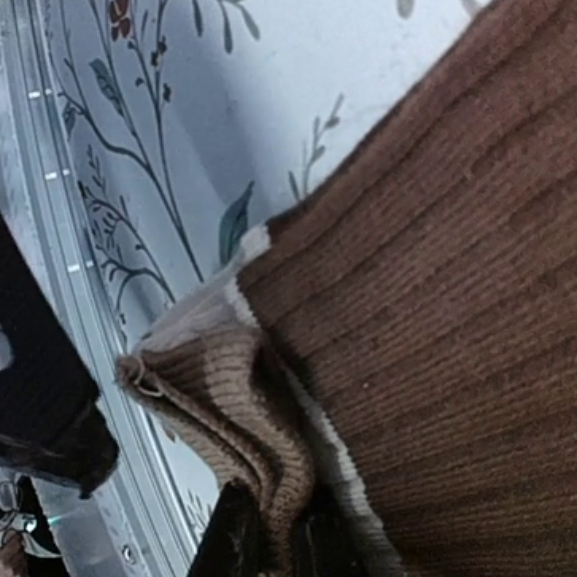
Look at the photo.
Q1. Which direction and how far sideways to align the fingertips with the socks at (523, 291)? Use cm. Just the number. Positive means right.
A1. +2.7

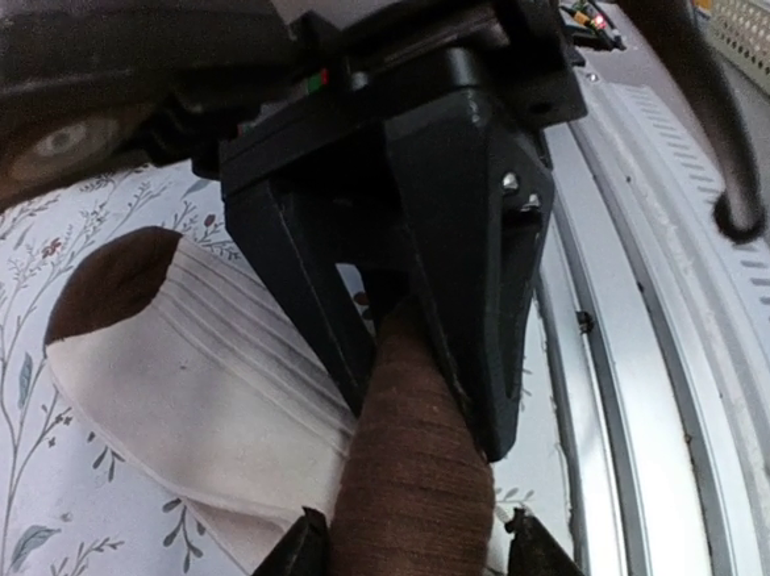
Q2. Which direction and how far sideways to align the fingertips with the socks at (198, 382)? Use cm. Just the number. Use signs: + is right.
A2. -7.3

